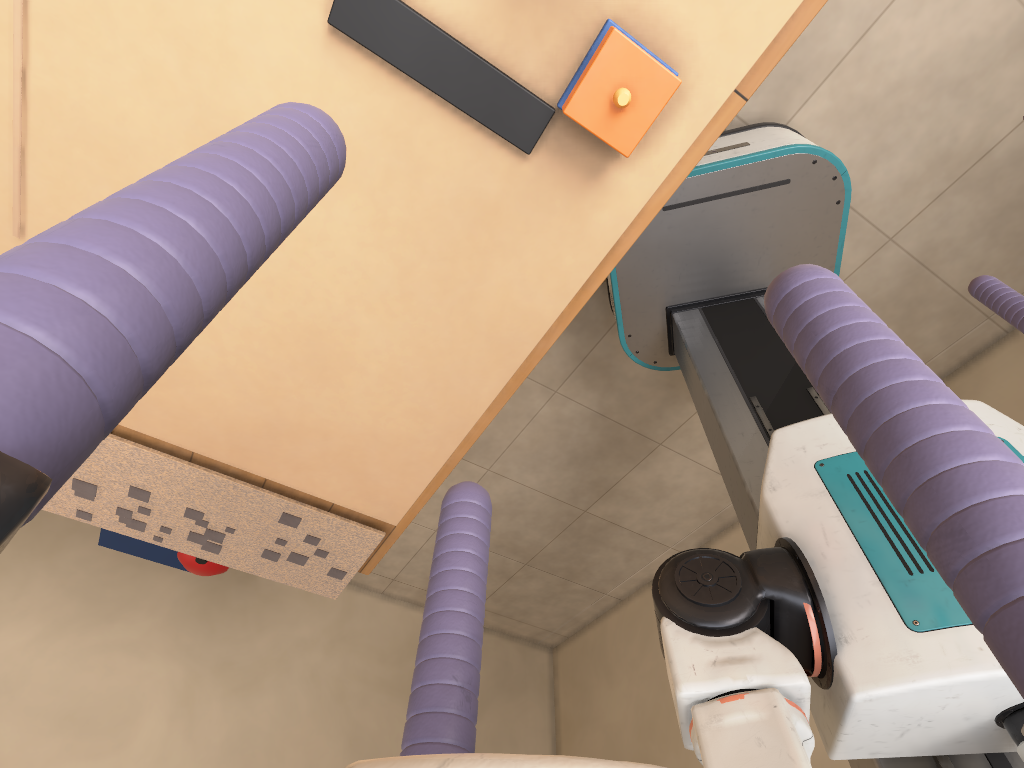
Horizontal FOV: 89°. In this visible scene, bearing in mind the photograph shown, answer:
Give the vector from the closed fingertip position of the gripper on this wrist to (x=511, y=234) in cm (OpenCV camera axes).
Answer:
(-0.5, -16.0, 46.7)

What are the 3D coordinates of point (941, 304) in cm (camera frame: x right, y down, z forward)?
(122.6, -22.7, 148.8)

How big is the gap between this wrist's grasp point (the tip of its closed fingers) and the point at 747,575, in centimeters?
47.3

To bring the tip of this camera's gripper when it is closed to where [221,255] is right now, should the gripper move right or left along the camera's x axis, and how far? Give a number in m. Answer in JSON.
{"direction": "left", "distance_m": 0.039}

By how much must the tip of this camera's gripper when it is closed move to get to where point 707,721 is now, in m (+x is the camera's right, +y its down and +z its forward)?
(0.152, 0.283, 0.275)

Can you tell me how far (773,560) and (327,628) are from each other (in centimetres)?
226.8

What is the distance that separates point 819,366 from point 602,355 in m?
1.544

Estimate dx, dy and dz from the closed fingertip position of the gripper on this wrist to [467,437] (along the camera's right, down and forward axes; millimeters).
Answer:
(-74, 98, 678)

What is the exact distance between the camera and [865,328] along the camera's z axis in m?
0.098

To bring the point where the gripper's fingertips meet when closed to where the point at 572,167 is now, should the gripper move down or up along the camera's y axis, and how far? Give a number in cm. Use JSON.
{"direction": "up", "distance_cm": 21.8}

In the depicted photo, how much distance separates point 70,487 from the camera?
893 millimetres

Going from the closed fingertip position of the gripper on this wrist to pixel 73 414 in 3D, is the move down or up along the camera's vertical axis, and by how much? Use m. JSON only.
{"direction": "down", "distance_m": 0.016}

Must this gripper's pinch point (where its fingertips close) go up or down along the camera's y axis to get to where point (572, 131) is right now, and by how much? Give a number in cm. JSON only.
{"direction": "up", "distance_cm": 24.6}

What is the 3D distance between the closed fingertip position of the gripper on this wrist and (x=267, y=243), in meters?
0.076

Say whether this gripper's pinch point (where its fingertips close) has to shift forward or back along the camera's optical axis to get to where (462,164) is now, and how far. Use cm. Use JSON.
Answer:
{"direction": "forward", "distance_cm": 42.0}

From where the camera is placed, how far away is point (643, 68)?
46.3 cm

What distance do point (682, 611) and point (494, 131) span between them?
50.5 cm

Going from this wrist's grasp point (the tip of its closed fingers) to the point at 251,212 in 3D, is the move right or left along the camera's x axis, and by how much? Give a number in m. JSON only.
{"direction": "left", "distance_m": 0.039}

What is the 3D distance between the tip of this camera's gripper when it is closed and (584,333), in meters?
1.460

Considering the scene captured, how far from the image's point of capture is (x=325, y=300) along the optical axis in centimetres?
66.7
